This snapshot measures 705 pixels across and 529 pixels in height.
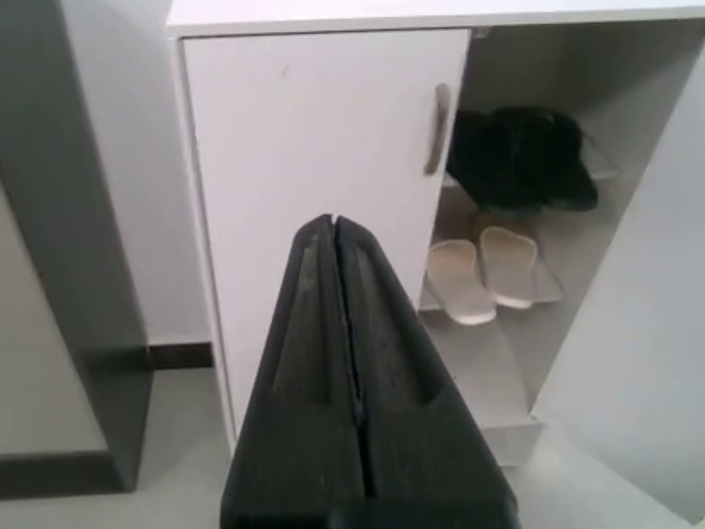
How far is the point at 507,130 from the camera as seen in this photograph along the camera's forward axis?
627 millimetres

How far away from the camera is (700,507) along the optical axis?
723mm

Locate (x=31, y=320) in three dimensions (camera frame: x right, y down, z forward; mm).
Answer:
(-353, 62, 569)

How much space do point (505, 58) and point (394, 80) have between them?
31.9cm

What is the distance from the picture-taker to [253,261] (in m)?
0.562

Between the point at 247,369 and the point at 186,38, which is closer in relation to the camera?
the point at 186,38

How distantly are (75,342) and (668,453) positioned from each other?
726mm

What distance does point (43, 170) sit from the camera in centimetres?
53.9

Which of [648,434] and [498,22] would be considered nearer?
[498,22]

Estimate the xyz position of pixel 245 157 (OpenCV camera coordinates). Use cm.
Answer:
(-9.6, -9.5, 48.5)

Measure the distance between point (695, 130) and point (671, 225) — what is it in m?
0.097

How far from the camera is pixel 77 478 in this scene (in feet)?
2.574

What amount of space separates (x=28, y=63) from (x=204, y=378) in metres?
0.638

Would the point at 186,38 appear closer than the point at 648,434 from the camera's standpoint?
Yes

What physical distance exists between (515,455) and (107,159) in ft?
2.454

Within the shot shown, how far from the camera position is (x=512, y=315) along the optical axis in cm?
90.8

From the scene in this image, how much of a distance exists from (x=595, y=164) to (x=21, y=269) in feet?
2.043

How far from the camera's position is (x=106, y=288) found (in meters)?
0.739

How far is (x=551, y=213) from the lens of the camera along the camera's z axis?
774 millimetres

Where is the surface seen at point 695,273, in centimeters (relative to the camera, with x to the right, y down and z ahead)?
(34.1, 0.8, 59.2)

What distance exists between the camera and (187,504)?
2.716 ft
